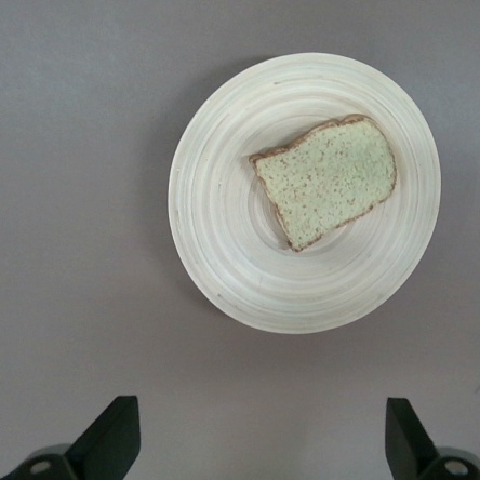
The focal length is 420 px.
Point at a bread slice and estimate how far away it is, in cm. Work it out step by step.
Location: (322, 181)
Edge pixels: (273, 204), (391, 149)
Apparent size = sqrt((391 - 273)^2 + (204 - 149)^2) = 130 px
Physical size ≈ 13.9 cm
Distance from the camera = focal length * physical size / apparent size = 420 * 13.9 / 130 = 44.9 cm
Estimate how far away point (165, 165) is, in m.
0.45
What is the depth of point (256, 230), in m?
0.48
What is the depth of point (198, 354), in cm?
52.7
